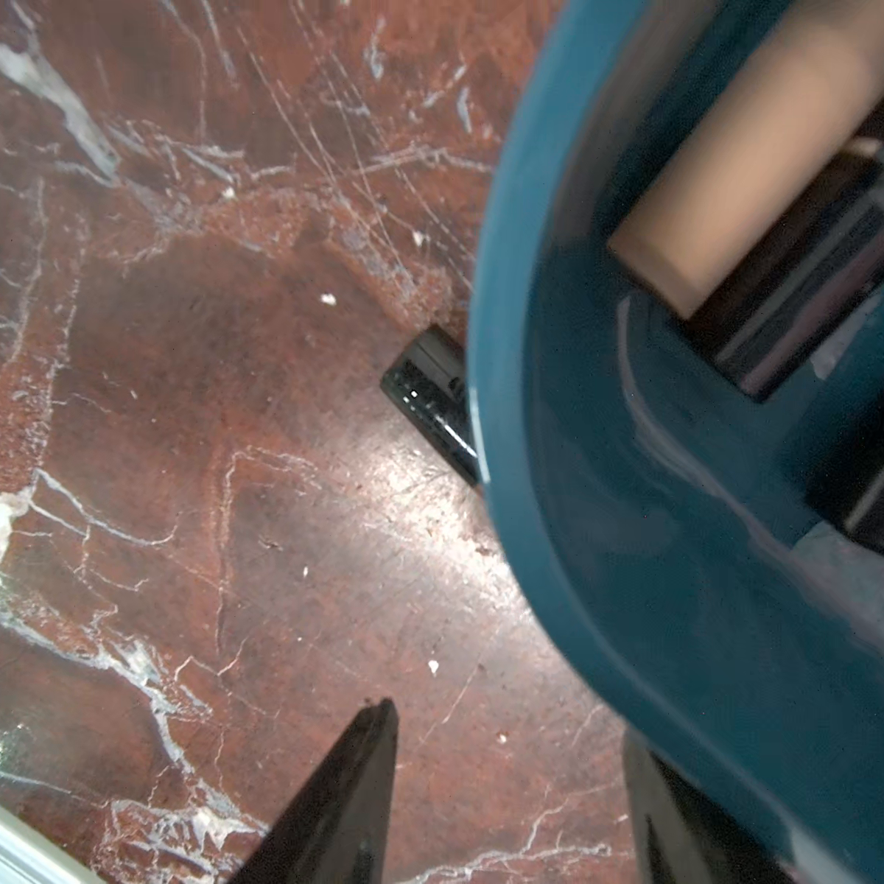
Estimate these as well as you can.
1. you're the gripper. is the beige tube located at 840,50 less than 20 cm from your fingertips? True or false?
true
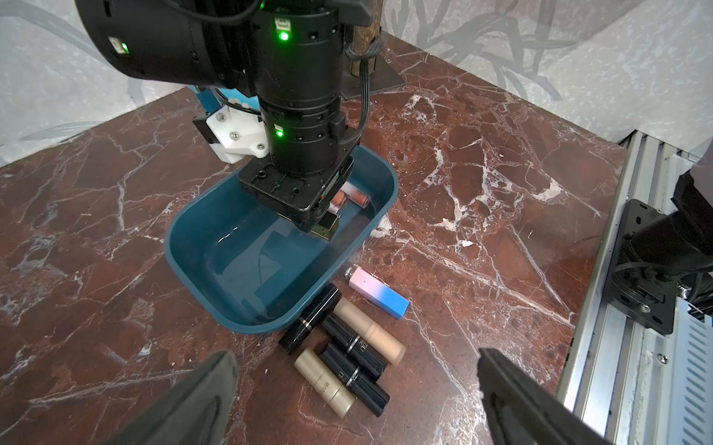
2. you're the gripper. is the brown gloss tube located at 365,326 less than 8.4 cm from your fingertips? True or false?
false
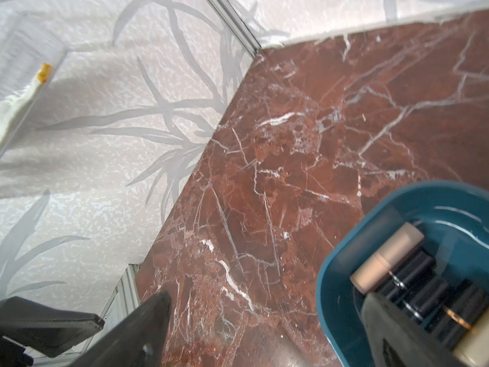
3. you're the gripper. is the beige tube located at 401,243 less than 37 cm from your fingertips? True or false?
true
